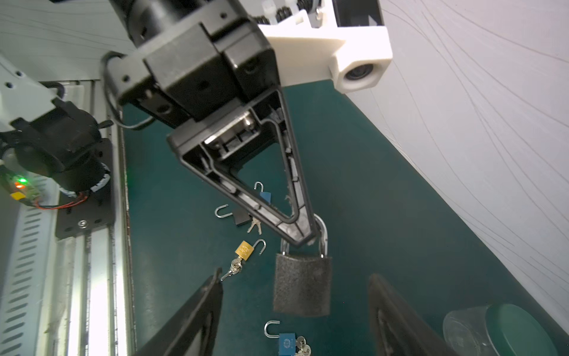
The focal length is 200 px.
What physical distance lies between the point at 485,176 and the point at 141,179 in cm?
77.8

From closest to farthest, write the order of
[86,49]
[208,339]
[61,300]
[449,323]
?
[208,339] → [61,300] → [449,323] → [86,49]

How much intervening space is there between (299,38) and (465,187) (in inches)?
24.63

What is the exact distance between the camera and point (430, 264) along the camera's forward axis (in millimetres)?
439

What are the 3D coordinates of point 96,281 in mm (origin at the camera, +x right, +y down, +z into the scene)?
(-292, 151, 294)

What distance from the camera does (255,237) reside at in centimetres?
38.4

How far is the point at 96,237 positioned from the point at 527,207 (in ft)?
2.76

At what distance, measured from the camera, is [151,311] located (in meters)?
0.29

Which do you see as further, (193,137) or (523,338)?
(523,338)

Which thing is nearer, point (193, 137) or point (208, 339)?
point (208, 339)

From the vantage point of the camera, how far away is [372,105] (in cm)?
72.2

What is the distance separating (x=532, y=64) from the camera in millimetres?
387

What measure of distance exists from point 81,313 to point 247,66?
0.40 meters

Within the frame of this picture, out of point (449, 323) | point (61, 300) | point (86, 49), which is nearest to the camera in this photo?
point (61, 300)

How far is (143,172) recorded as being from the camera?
1.347 ft

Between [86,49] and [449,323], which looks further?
[86,49]

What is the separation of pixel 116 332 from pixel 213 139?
34.0 cm

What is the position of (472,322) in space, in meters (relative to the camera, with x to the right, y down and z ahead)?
(0.281, 0.225, 0.317)

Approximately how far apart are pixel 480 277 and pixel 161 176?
72.4 cm

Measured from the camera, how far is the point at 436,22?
1.657 ft

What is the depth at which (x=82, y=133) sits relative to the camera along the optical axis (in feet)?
0.95

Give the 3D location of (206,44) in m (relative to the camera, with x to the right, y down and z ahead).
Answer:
(-0.035, -0.047, 0.079)

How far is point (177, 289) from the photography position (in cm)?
31.0
